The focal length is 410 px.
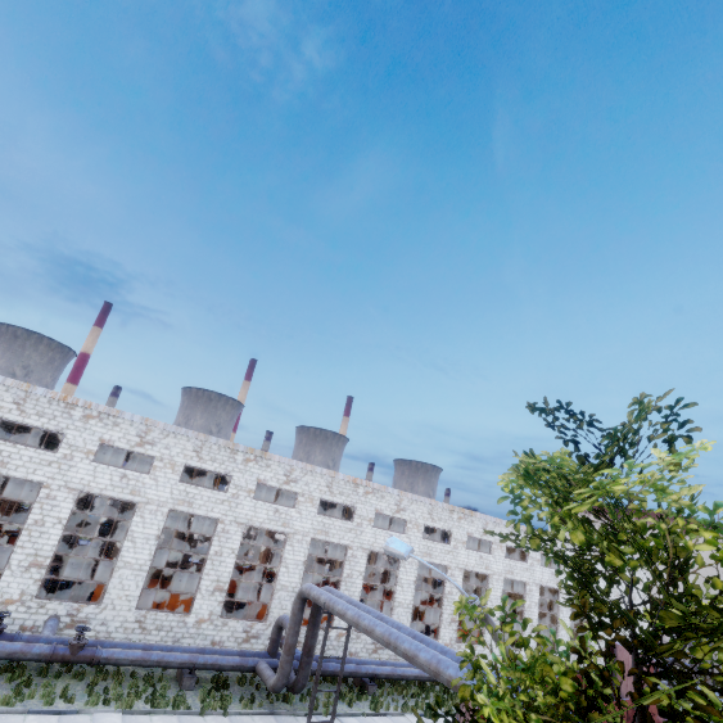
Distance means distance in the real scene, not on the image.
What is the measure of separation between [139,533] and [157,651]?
6155 mm

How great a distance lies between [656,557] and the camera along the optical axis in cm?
461

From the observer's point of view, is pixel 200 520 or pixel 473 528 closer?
pixel 473 528

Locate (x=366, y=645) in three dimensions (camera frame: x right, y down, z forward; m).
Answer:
(0.28, 18.92, 26.18)

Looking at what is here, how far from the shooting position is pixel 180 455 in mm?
23181

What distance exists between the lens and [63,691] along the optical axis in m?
14.2

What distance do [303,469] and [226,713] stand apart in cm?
1327

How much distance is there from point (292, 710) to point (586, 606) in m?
19.6

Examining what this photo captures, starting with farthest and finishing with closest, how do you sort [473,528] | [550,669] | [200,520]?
[200,520]
[473,528]
[550,669]

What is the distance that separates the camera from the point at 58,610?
61.3ft

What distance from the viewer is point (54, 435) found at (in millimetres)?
34742

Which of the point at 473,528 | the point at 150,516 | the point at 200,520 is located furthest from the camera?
the point at 200,520

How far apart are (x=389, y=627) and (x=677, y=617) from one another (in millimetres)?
11071

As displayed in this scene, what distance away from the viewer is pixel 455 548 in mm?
31739

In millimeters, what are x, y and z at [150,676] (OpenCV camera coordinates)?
(-9206, 13842, 16879)

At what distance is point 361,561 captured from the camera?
90.0 ft

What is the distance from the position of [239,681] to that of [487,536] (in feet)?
72.7

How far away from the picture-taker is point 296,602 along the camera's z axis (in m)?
17.8

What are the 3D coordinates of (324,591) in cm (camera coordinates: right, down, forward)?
(-159, 971, 1659)

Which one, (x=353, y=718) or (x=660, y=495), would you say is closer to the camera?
(x=660, y=495)

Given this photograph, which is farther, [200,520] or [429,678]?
[200,520]

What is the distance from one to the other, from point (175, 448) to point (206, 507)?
388 centimetres

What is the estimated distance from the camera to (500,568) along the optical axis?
3365cm
